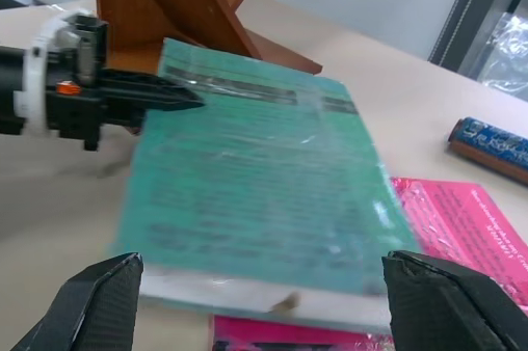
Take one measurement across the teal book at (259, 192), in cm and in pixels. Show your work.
Real span ~ 15.4 cm
Edge pixels: (133, 163), (409, 228)
Span in the image = sqrt((409 - 133)**2 + (228 - 163)**2) = 284 px
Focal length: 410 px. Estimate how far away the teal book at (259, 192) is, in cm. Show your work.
Distance = focal length * real span / span in the image = 410 * 15.4 / 284 = 22.2 cm
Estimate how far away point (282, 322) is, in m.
0.177
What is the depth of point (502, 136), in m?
0.367
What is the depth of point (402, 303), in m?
0.090
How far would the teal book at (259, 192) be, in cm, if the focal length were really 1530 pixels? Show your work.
Distance = focal length * real span / span in the image = 1530 * 15.4 / 284 = 83.0 cm
